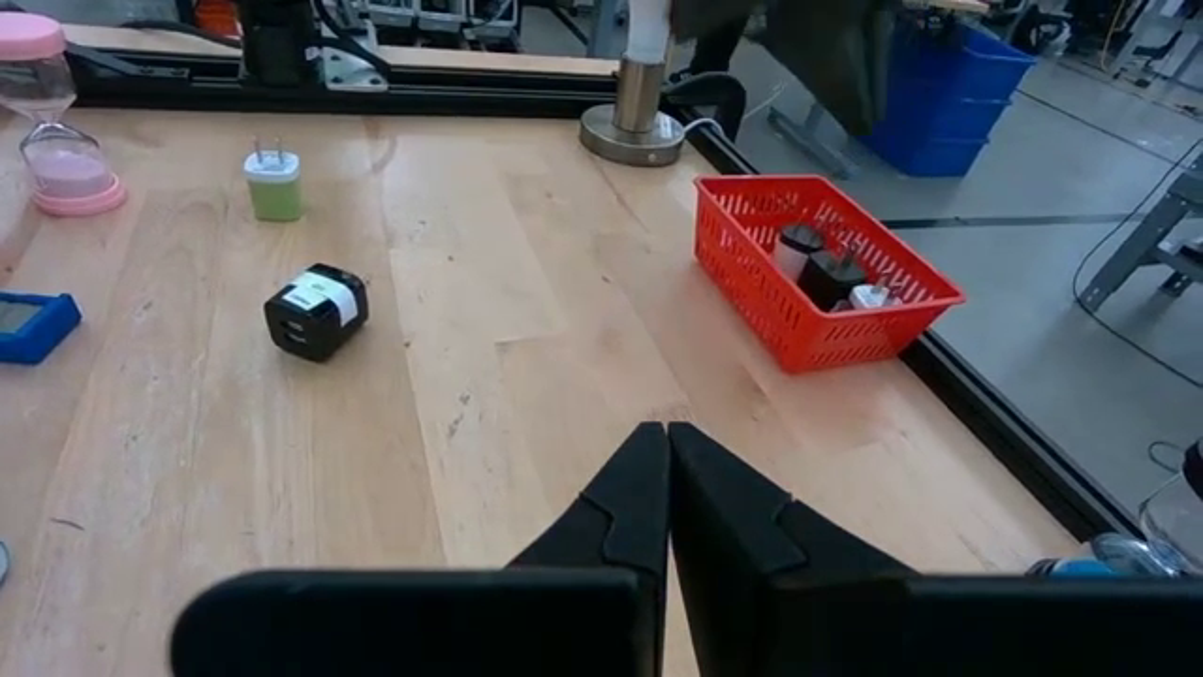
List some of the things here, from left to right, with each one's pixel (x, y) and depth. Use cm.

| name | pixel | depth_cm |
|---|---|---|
| blue plastic device | [31, 326] | 27.2 |
| clear plastic bottle | [36, 81] | 32.2 |
| pink hourglass | [70, 175] | 35.2 |
| green and white charger | [271, 175] | 37.2 |
| black power adapter | [322, 307] | 29.2 |
| red plastic basket | [739, 219] | 44.0 |
| black power adapter | [828, 279] | 38.2 |
| blue plastic crate | [916, 157] | 283.1 |
| blue plastic crate | [968, 62] | 254.0 |
| clear plastic bottle | [1124, 555] | 25.1 |

